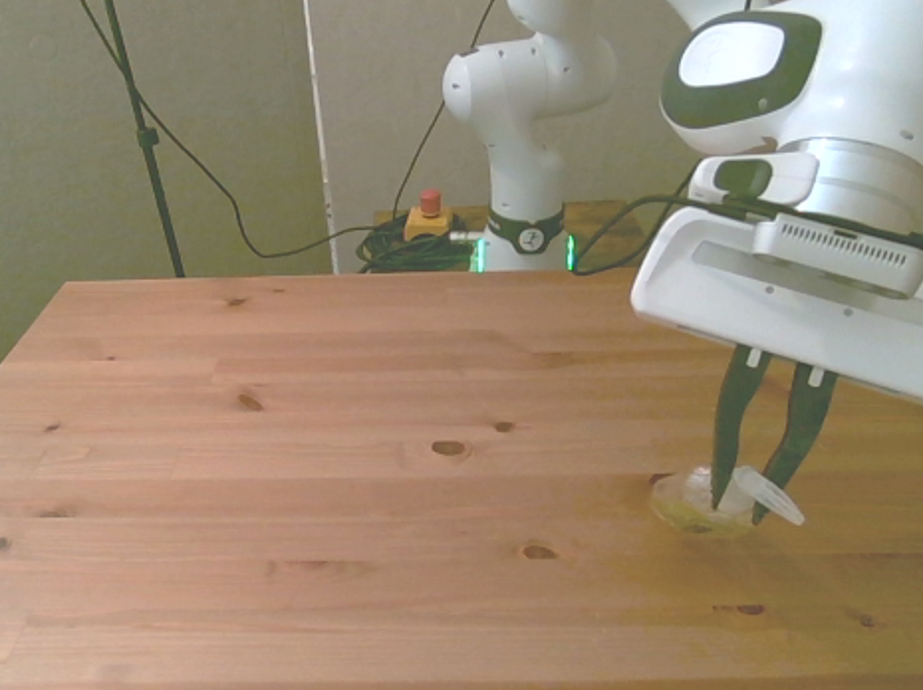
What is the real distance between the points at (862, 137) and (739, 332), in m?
0.13
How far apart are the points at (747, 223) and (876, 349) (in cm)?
10.2
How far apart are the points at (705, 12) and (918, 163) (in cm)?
27.4
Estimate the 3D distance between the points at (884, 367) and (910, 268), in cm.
5.9
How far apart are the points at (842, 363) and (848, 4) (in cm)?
21.5
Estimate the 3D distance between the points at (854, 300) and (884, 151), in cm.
8.5
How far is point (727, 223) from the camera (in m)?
0.47
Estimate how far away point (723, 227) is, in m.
0.47
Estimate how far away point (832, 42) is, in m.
0.47
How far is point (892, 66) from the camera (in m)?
0.44
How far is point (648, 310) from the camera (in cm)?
49.4
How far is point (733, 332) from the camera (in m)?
0.47
